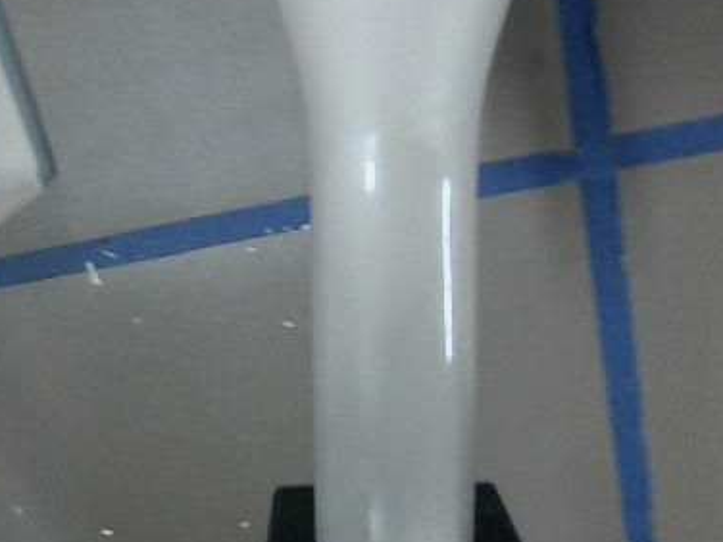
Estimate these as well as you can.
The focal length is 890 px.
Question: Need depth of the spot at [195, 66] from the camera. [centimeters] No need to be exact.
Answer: Depth: 23 centimeters.

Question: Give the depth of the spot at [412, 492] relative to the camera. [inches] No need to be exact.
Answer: Estimated at 5 inches.

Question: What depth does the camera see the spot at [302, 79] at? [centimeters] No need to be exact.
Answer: Maybe 12 centimeters.

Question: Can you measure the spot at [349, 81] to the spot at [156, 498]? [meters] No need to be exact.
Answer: It comes to 0.23 meters.

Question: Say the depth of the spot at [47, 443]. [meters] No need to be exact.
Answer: It's roughly 0.30 meters from the lens.

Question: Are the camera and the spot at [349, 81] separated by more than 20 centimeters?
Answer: Nope.

